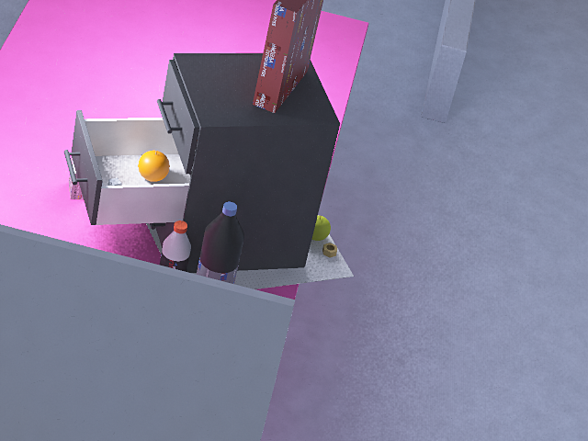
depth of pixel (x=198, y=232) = 4.0 m.
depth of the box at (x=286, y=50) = 3.8 m.
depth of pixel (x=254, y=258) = 4.1 m.
